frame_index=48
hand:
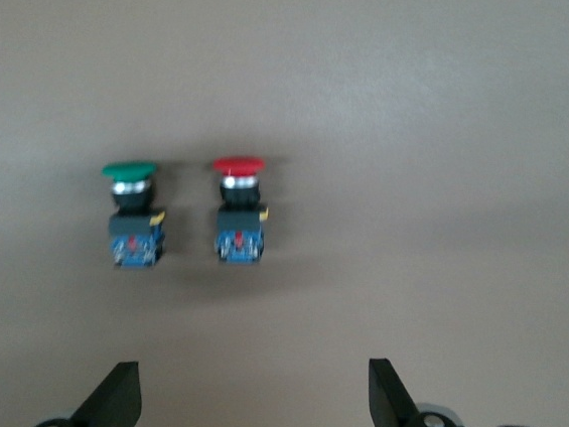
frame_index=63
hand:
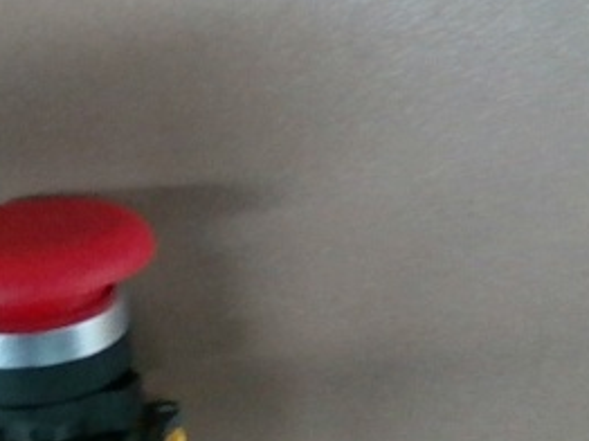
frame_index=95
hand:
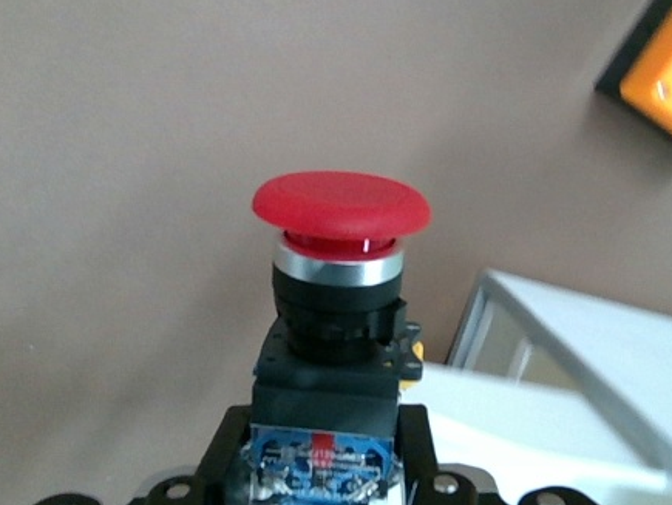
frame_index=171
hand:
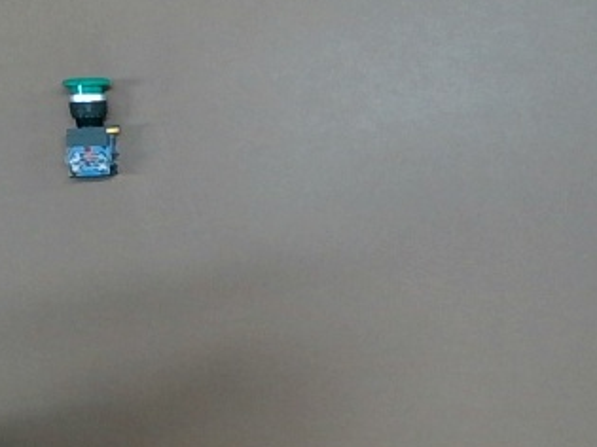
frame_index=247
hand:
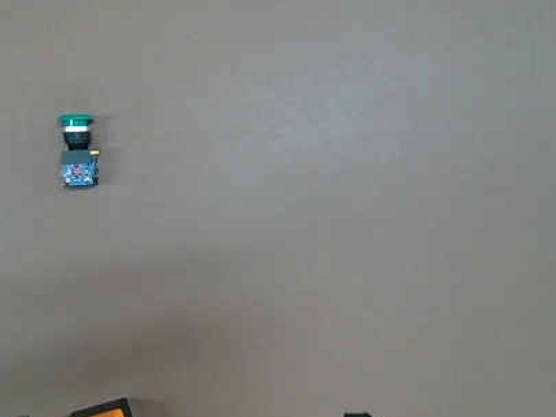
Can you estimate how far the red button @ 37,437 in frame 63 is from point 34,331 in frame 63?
Somewhere around 0.018 metres.
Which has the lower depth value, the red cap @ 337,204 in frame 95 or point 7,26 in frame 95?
The red cap @ 337,204 in frame 95 is in front.
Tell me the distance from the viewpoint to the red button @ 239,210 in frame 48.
0.295 metres from the camera.
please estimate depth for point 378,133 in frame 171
About 0.598 metres.
